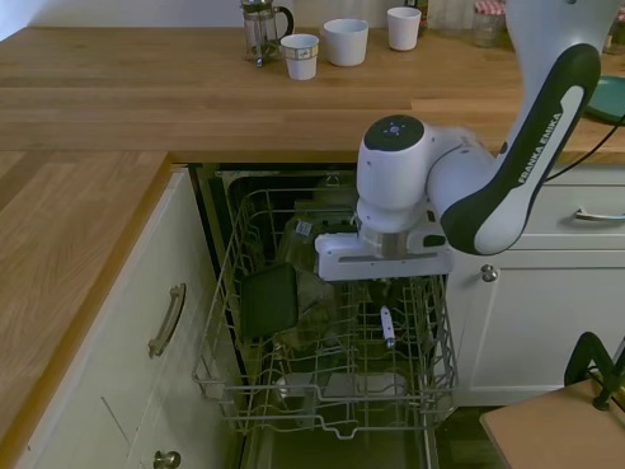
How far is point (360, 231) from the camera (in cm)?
67.6
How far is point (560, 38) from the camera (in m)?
0.466
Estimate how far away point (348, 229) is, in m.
0.692
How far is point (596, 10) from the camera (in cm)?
45.8
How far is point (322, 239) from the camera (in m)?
0.702
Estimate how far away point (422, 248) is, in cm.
68.4
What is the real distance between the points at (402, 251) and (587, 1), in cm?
36.0
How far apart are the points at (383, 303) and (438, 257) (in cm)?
13.3
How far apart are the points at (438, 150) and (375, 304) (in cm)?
30.5
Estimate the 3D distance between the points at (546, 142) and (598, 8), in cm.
12.8
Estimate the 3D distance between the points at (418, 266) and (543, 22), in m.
0.379
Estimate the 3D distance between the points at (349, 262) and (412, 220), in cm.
12.3
